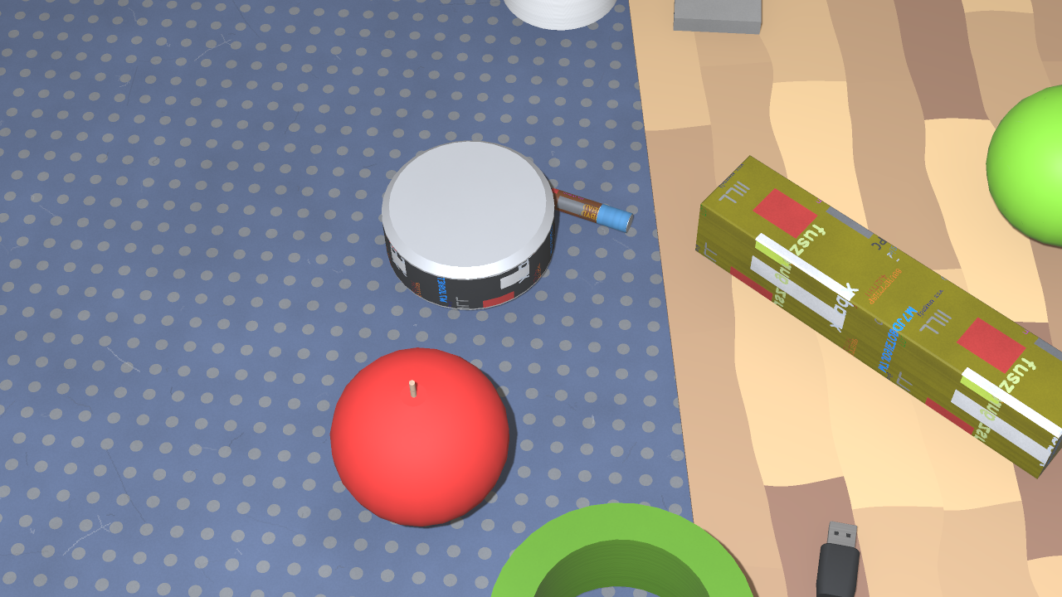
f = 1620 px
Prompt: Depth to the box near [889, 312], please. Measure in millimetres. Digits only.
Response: 744

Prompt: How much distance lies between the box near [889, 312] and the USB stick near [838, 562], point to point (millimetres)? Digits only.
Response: 119

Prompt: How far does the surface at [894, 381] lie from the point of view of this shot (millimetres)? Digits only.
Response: 767

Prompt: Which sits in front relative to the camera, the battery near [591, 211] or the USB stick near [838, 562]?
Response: USB stick

